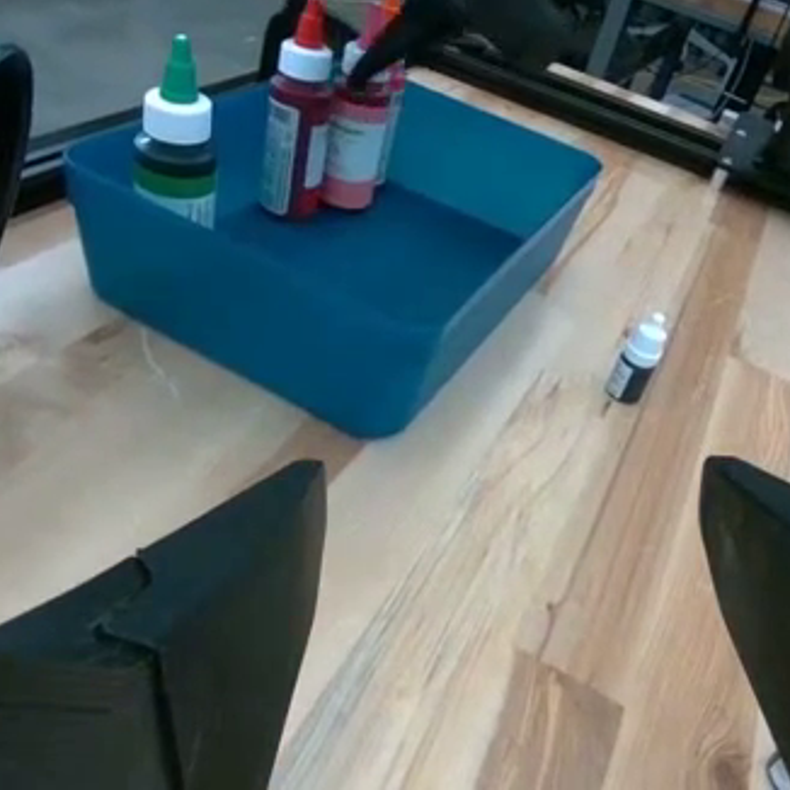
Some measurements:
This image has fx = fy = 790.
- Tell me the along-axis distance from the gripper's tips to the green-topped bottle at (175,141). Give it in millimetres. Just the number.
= 240
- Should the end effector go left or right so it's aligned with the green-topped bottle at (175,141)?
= left
